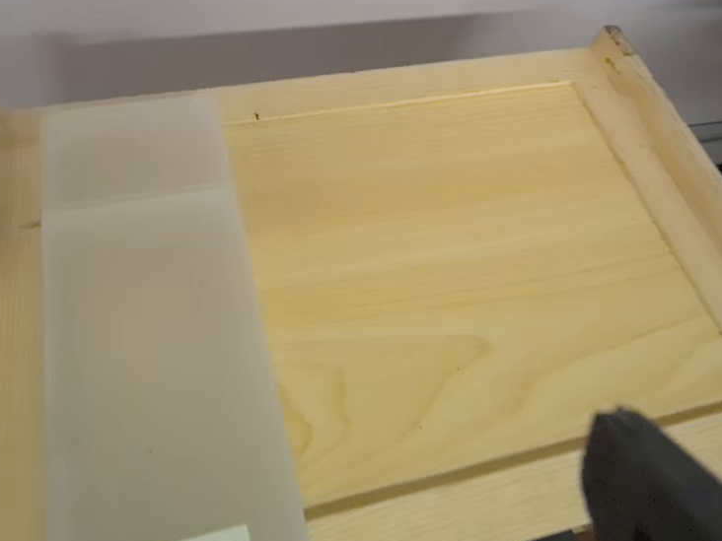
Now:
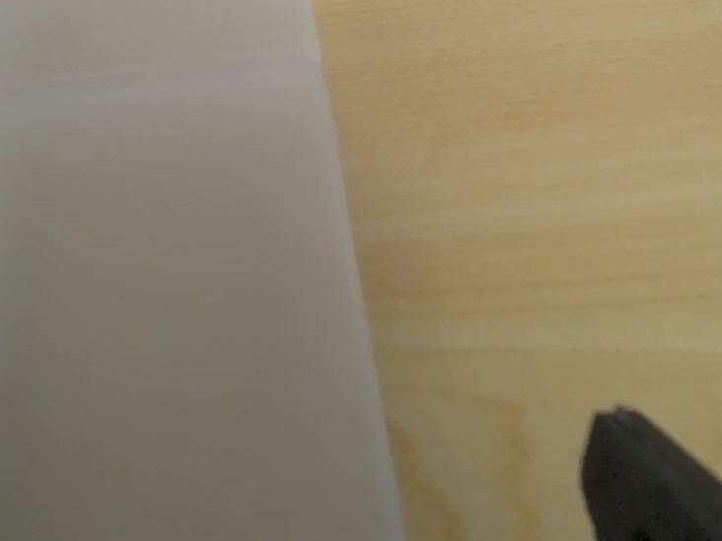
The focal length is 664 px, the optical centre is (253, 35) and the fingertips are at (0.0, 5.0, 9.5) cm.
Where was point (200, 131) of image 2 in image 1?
[172, 224]
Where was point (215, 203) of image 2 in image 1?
[182, 259]
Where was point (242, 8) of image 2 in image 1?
[192, 159]
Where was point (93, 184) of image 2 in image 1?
[118, 251]
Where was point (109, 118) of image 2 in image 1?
[125, 218]
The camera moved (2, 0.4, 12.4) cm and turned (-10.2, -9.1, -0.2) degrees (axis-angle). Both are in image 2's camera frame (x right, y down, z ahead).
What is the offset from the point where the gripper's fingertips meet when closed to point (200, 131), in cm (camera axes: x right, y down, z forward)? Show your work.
Match in image 1: (172, 224)
Lens distortion: small
Without the rotation = (172, 224) rotated by (10.2, 9.1, 0.2) degrees = (279, 100)
Disparity in x = 279 - 200 = 79 px
Pixels from centre = 279 - 253 = 26 px
Depth = (focal length × move right - pixels from centre × move ahead) / disparity = (664 × 2 - 26 × 12.4) / 79 = (1328 - 322.4) / 79 = 1005.6 / 79 = 12.7 cm
Right of the camera ≈ -1.0 cm
Down from the camera ≈ 1.7 cm
From the fingertips = (right, down, depth) - fingertips = (-1.0, 1.7, 12.7) - (0.0, 5.0, 9.5) = (-1.0, -3.3, 3.2) cm
Would closing now pinch that exact spot? no
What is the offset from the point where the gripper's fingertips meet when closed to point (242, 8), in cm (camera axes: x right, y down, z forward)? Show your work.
Match in image 1: (192, 159)
Lens distortion: small
Without the rotation = (192, 159) rotated by (10.2, 9.1, 0.2) degrees = (298, 39)
Disparity in x = 298 - 242 = 56 px
Pixels from centre = 298 - 253 = 45 px
Depth = (focal length × move right - pixels from centre × move ahead) / disparity = (664 × 2 - 45 × 12.4) / 56 = (1328 - 558) / 56 = 770 / 56 = 13.8 cm
Right of the camera = (x - centre x) × depth / focal length = (242 - 253) × 13.8 / 664 = -0.2 cm
Down from the camera = (y - centre y) × depth / focal length = (8 - 35) × 13.8 / 664 = -0.6 cm
From the fingertips = (right, down, depth) - fingertips = (-0.2, -0.6, 13.8) - (0.0, 5.0, 9.5) = (-0.2, -5.6, 4.3) cm
Would closing now pinch that exact spot? no
